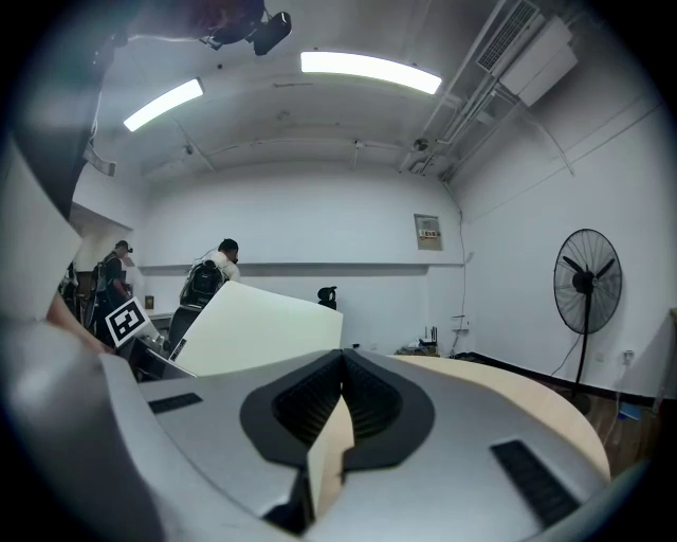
Q1. Depth reading at pixel [266, 245], in feet? Leave out the unit.
A1. 6.2

Q2. How far back from the lens is pixel [427, 182], in feet? Leave out the unit.
A2. 7.3

Q3. Tell me the distance from the camera to pixel [435, 306]. I need it in feet. Leave out the unit.
A3. 6.7

Q4. How far into the scene is pixel [367, 217], counting from the camera, in feet? Leave out the unit.
A4. 6.7

Q5. How far does pixel [346, 324] lie from the point of view of this shot, in feet? Leave out the unit.
A5. 6.4

Q6. How far away from the viewer does pixel [451, 282] sit, in feet? Leave out the unit.
A6. 6.8

